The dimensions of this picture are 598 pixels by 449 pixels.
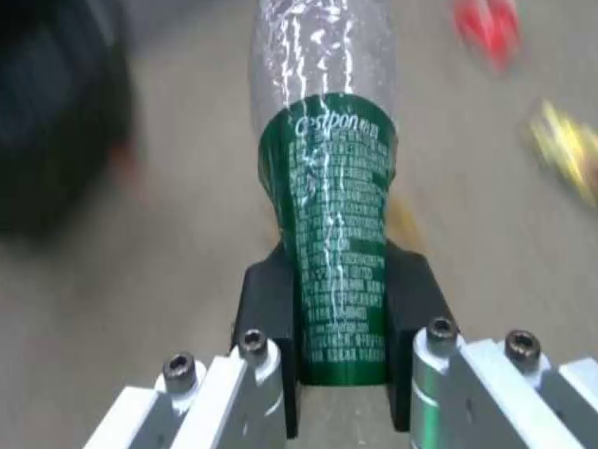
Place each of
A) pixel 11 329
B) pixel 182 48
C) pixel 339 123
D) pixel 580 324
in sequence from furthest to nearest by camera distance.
pixel 182 48 → pixel 11 329 → pixel 580 324 → pixel 339 123

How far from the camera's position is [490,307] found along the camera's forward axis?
1.261 feet

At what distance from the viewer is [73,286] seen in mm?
462

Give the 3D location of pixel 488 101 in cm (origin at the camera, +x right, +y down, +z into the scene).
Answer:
(27.9, -13.6, 56.8)

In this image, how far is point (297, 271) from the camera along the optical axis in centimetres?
10.9

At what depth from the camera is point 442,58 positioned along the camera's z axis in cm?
64.8

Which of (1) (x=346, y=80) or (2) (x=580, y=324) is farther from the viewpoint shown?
(2) (x=580, y=324)

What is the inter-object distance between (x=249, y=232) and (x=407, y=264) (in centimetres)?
37.7

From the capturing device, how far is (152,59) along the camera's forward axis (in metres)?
0.76

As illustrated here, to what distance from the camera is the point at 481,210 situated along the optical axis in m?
0.46

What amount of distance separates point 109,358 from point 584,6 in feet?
2.84

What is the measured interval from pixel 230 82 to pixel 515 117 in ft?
1.49

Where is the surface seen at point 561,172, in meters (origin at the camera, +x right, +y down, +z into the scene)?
(0.324, -0.048, 0.473)

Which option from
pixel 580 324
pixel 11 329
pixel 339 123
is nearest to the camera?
pixel 339 123

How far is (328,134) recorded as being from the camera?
0.11m

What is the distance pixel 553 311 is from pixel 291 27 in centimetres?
37.3

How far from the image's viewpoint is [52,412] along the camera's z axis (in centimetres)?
37.6

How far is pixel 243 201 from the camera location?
50.9cm

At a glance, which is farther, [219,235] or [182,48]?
[182,48]

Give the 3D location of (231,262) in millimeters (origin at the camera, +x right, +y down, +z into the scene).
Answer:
(-78, 33, 455)

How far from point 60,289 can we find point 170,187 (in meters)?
0.16

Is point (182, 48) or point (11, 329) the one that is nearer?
point (11, 329)

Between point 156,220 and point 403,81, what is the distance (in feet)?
1.35
